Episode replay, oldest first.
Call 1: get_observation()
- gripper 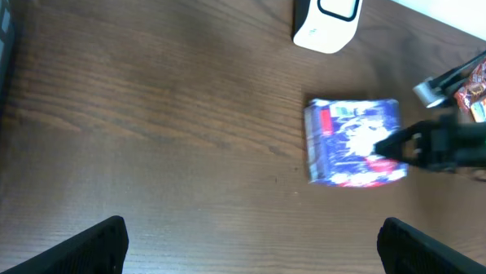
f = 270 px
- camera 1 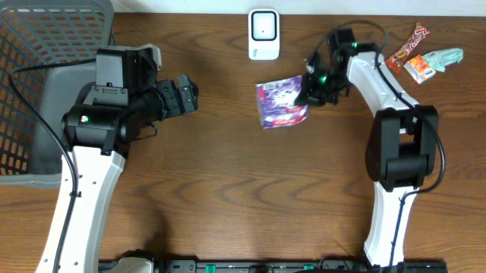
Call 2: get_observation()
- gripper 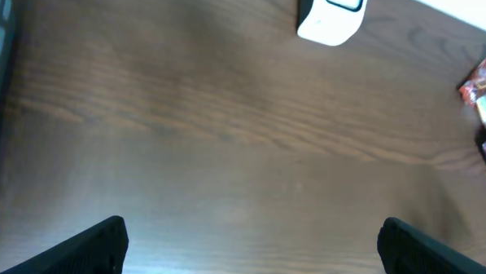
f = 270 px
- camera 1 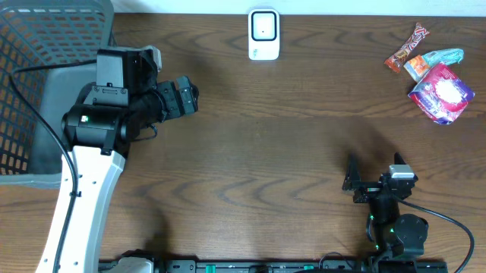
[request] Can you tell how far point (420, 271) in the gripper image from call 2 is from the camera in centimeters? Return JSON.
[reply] {"estimate_cm": 7.3}
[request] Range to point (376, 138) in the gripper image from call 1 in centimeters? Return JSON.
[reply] {"estimate_cm": 38.6}
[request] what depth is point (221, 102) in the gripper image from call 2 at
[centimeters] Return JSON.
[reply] {"estimate_cm": 37.0}
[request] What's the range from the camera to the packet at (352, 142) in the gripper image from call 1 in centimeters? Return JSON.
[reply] {"estimate_cm": 37.1}
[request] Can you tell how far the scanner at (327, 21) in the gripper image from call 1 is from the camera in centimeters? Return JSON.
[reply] {"estimate_cm": 38.5}
